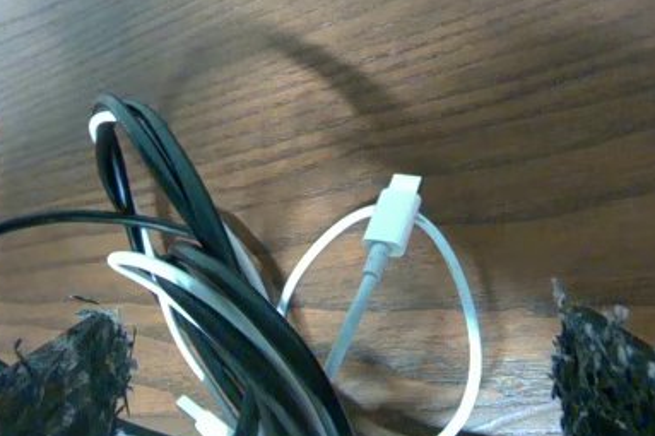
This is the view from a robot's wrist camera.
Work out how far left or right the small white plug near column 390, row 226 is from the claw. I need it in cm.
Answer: 1.8 right
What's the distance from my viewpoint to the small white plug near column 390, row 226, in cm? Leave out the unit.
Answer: 15.5
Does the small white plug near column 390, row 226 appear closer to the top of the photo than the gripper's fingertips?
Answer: yes
